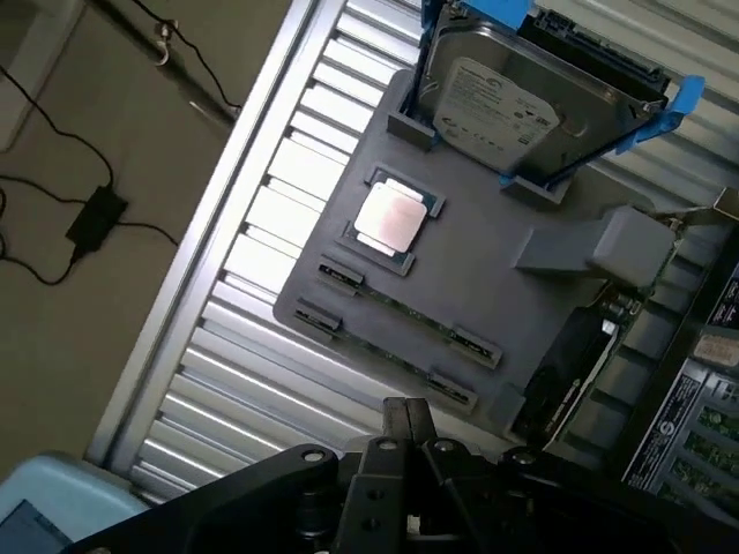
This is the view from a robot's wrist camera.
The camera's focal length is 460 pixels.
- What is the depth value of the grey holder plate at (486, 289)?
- 332 millimeters.
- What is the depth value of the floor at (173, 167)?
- 1173 millimeters.
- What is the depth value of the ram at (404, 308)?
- 333 millimeters.
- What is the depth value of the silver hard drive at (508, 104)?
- 228 millimeters.
